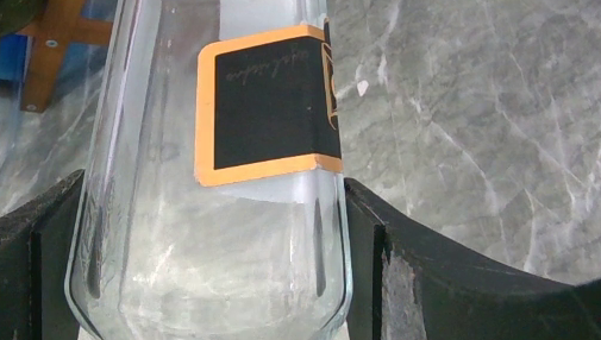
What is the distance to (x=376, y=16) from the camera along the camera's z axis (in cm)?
35.8

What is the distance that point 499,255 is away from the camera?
301 mm

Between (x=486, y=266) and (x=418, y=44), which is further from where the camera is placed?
(x=418, y=44)

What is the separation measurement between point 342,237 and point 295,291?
0.058ft

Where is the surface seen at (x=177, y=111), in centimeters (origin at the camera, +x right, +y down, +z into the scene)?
(-3.1, -1.5, 12.6)

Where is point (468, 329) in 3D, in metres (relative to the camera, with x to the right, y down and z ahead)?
(0.021, 0.020, 0.070)

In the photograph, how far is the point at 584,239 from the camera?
11.53 inches

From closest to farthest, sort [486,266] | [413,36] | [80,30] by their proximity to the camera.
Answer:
[486,266] < [80,30] < [413,36]

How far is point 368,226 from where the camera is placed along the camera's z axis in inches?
4.56

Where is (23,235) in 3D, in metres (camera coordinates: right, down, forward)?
(-0.054, 0.013, 0.096)

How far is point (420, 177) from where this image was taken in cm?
32.2

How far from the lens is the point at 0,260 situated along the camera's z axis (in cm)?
8.6

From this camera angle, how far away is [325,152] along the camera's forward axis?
0.125 metres

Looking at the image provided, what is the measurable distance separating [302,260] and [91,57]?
1.202 ft

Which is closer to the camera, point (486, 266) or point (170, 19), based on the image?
point (486, 266)

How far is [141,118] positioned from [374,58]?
0.824 ft

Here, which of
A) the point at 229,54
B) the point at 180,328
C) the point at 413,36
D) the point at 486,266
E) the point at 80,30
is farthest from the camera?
the point at 413,36

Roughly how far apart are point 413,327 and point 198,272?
0.045m

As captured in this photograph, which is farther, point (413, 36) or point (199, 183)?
point (413, 36)

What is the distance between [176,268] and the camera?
0.111 m

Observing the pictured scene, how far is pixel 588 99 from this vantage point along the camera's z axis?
0.311 metres

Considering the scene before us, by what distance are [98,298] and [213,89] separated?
56 millimetres

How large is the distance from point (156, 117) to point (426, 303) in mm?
76
